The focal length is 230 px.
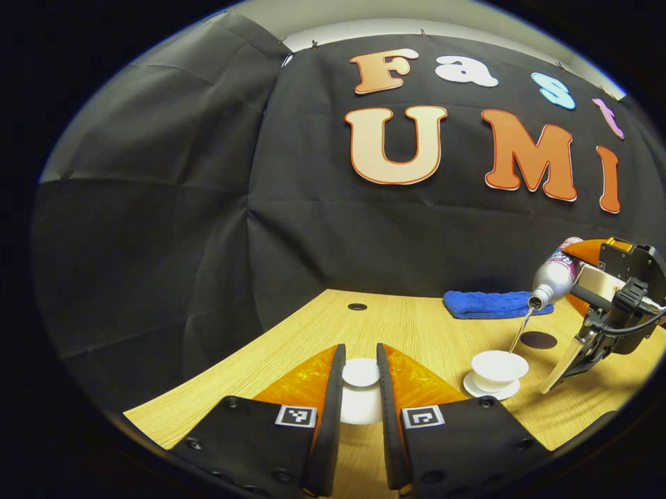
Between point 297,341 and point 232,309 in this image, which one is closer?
point 297,341

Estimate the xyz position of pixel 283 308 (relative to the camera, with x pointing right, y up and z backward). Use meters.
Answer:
(-0.186, -0.241, -0.774)

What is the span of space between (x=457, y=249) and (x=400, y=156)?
378 mm

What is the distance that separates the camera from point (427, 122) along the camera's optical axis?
1.792 ft

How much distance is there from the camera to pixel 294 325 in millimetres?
509

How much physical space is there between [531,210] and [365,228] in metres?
0.564

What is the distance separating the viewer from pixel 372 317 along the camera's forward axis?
56.2 centimetres

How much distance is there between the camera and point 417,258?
65.8 centimetres

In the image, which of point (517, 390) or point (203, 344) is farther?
point (203, 344)

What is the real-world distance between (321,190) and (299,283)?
14.45 inches

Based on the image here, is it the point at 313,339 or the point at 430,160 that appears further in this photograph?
the point at 430,160

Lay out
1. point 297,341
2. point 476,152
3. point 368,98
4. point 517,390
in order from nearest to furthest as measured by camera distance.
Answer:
point 517,390 < point 297,341 < point 476,152 < point 368,98

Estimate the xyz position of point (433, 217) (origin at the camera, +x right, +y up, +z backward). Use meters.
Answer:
(0.302, 0.111, -0.614)

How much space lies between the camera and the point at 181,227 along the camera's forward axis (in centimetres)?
47.8

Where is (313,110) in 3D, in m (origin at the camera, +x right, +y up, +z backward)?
(-0.089, 0.569, -0.654)

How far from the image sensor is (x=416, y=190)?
2.014ft

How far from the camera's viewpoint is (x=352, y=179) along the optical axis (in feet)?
2.198

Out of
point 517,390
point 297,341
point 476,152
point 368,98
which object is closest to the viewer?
point 517,390

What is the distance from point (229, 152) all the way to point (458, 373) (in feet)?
2.771

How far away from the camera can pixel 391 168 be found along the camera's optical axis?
625mm

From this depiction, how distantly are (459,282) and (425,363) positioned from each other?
16.05 inches

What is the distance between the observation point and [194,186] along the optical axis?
492 millimetres

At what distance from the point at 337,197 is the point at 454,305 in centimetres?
52.6
